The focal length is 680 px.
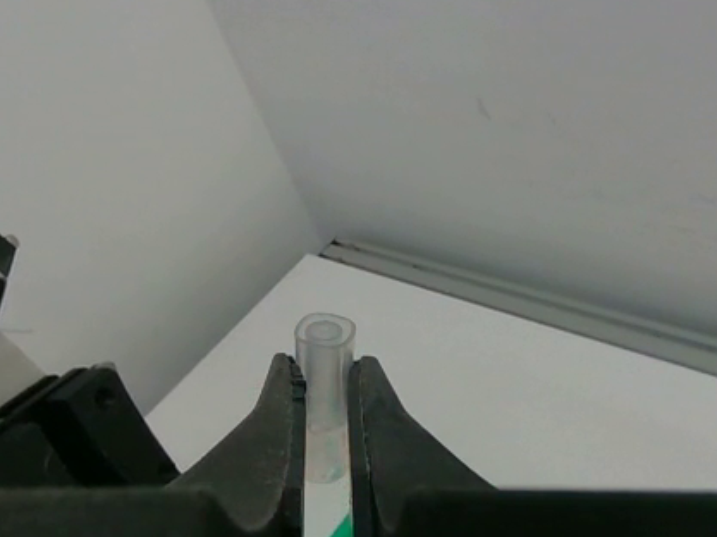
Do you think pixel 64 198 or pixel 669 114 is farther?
pixel 64 198

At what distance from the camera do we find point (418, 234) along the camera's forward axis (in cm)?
88.7

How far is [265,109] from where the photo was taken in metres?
0.932

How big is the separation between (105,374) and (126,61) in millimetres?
663

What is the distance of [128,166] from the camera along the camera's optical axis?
823 mm

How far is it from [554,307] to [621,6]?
34.1cm

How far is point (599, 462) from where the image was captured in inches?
22.63

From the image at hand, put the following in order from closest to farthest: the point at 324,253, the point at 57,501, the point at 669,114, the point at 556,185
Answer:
the point at 57,501
the point at 669,114
the point at 556,185
the point at 324,253

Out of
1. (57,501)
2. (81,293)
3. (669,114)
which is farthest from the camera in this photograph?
(81,293)

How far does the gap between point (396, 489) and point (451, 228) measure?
30.29 inches

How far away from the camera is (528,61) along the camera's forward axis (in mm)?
605

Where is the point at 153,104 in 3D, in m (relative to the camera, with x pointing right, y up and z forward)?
(-0.254, 0.204, 0.830)

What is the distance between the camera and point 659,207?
61.5 cm

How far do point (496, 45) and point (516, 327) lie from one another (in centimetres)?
28.7

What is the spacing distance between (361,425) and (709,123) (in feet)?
1.738

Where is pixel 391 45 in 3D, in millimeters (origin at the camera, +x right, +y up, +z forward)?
(33, 230, 698)

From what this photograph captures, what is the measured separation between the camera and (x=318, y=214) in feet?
3.354

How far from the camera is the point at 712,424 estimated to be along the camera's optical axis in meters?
0.565

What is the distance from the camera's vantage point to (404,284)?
82.9cm

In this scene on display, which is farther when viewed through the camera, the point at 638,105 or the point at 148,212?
the point at 148,212

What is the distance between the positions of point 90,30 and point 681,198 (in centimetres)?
64.2

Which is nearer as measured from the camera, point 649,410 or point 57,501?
point 57,501

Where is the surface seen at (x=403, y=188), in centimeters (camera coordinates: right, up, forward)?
(5.5, 10.0, 84.5)
